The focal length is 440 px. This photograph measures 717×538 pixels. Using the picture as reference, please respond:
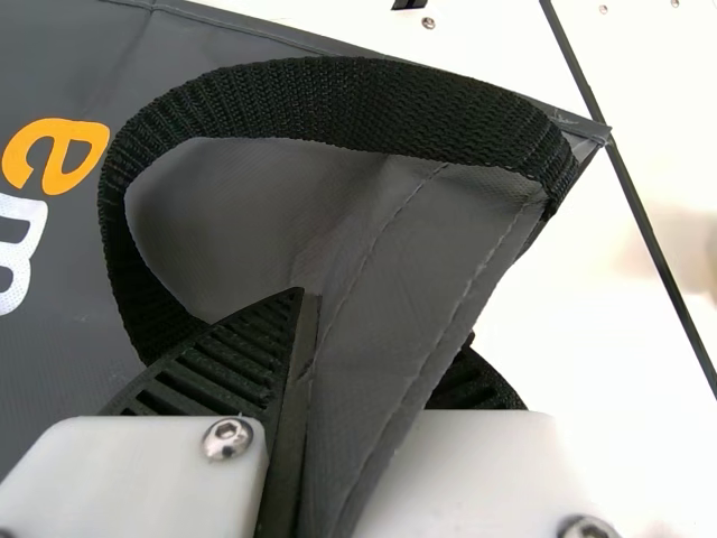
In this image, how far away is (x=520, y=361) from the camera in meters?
0.389

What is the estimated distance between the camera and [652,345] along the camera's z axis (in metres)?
0.438

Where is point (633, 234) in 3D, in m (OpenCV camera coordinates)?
(0.294, -0.029, 0.463)

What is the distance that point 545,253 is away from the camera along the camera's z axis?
0.423m

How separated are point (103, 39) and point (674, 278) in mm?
579

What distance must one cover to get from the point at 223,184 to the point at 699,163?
56.0 centimetres

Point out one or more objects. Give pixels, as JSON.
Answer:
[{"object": "black strap handle", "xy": [336, 101]}]

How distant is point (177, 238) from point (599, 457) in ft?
1.323

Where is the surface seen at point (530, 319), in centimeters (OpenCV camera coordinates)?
(15.9, 5.3, 40.2)

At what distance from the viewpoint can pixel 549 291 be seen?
1.363 feet

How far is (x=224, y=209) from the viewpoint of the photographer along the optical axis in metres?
0.230

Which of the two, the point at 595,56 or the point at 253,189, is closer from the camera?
the point at 253,189

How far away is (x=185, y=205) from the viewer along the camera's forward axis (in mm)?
229

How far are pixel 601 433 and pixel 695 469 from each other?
0.112 m

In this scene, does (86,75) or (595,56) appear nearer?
(86,75)

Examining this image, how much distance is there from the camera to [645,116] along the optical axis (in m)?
0.510

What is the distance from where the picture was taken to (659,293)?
0.456 meters

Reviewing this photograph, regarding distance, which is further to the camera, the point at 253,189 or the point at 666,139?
the point at 666,139
